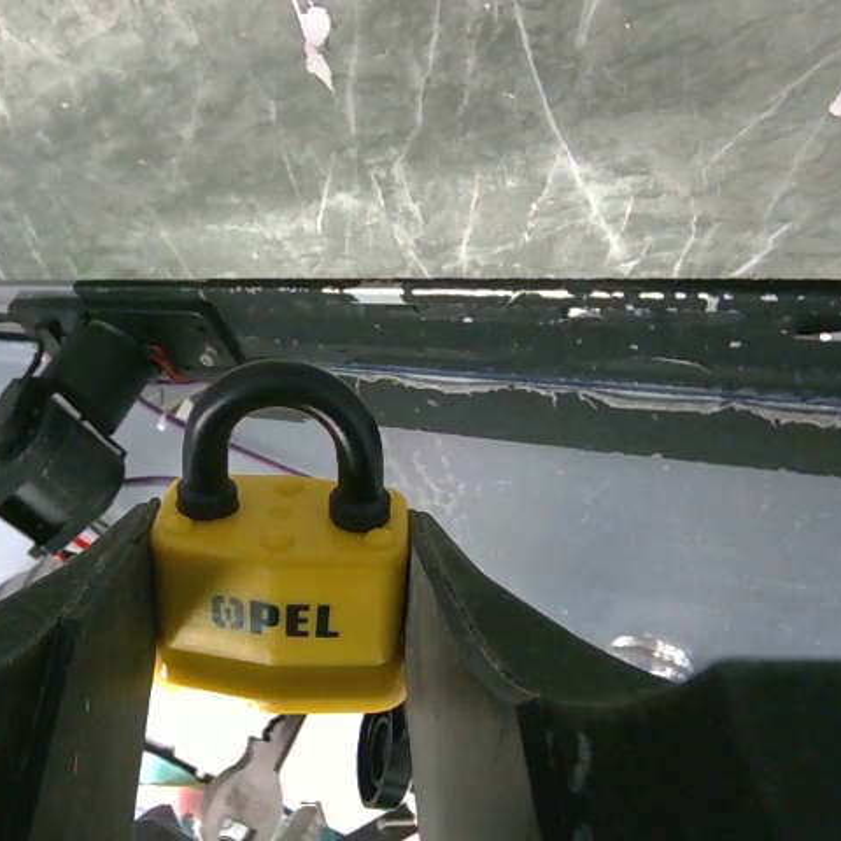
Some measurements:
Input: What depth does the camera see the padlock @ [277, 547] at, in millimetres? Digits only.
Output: 122
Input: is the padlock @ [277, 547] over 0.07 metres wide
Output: No.
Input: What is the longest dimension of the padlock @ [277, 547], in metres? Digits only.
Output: 0.061
